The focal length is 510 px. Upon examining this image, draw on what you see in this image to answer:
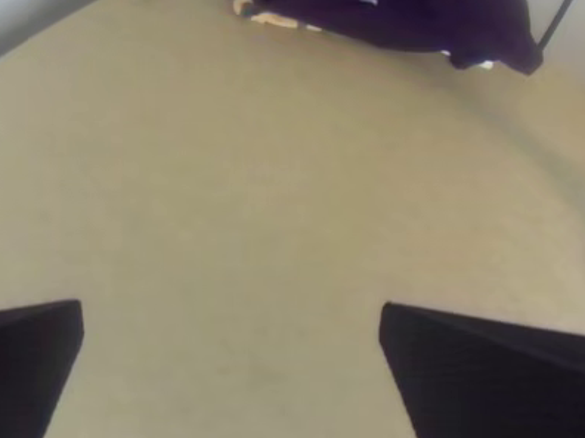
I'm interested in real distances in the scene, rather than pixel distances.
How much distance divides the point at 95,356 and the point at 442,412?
8.82 inches

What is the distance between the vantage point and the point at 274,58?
17.67 inches

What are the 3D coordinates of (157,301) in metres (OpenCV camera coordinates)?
(-0.078, 0.049, 0.289)

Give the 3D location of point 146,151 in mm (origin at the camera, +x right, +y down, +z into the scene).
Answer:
(-103, -48, 351)

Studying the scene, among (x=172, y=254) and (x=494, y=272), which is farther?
(x=494, y=272)

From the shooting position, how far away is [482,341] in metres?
0.08

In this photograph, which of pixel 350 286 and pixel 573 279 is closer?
pixel 350 286

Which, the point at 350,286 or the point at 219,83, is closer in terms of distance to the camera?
the point at 350,286

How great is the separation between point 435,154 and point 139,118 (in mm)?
247

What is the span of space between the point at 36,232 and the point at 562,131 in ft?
1.72

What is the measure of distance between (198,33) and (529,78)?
15.45 inches

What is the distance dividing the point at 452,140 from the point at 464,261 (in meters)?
0.13

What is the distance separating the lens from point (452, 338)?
0.276 ft

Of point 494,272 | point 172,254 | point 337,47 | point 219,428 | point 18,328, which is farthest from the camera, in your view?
point 337,47

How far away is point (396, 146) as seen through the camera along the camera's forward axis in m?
0.42

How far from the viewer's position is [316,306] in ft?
1.03

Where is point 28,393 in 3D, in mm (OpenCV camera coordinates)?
(-47, 33, 80)

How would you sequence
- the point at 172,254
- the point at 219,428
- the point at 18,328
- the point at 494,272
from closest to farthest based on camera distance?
the point at 18,328
the point at 219,428
the point at 172,254
the point at 494,272

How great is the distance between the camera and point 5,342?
0.07 meters

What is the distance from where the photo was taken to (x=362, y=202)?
373mm

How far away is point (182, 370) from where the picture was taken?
0.27 m

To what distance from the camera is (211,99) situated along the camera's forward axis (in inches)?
15.67

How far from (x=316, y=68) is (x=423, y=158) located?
129 mm
